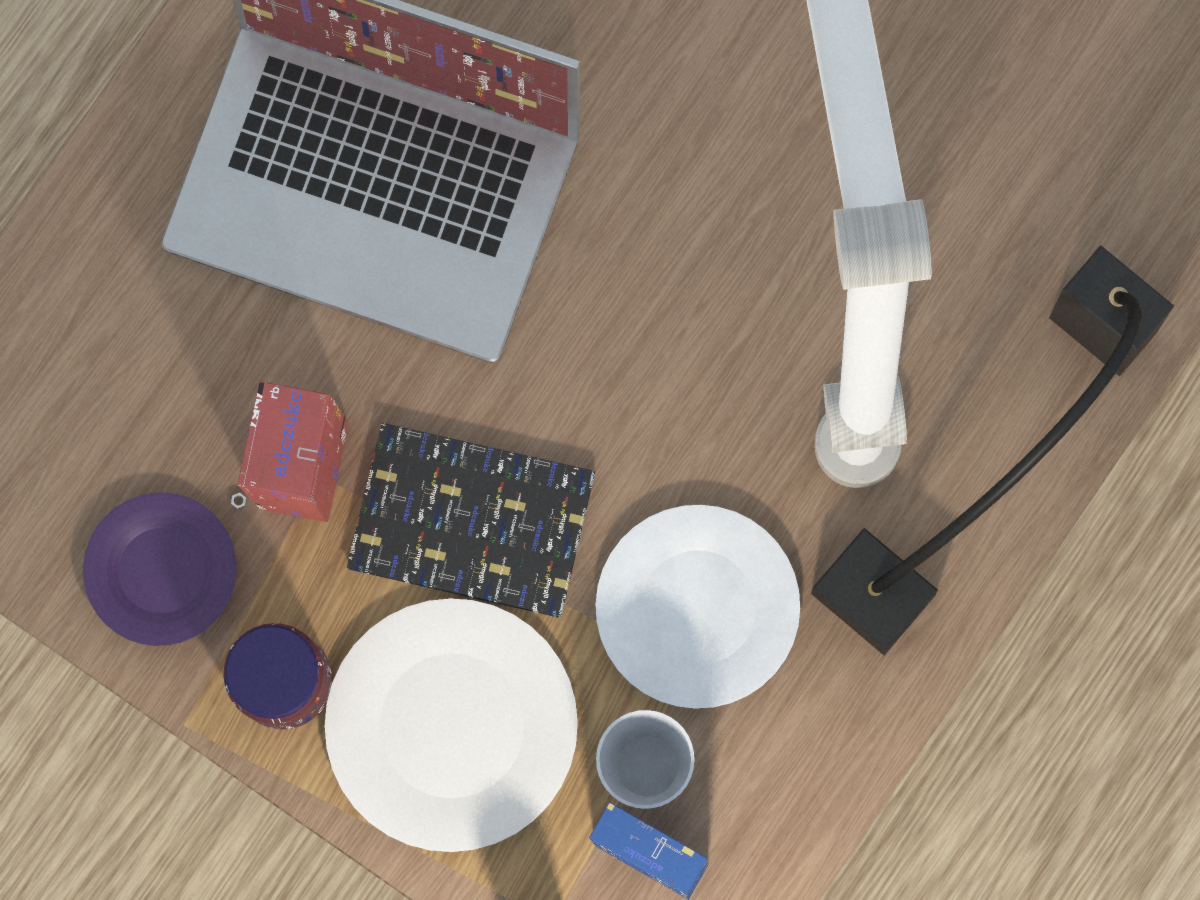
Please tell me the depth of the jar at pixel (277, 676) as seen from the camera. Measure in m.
Its depth is about 3.50 meters.
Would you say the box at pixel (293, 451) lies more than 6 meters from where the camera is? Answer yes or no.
No.
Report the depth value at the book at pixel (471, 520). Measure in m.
Approximately 3.60 meters.
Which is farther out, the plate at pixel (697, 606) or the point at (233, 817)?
The more distant is the point at (233, 817).
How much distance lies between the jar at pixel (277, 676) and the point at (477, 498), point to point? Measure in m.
My estimate is 0.26 meters.
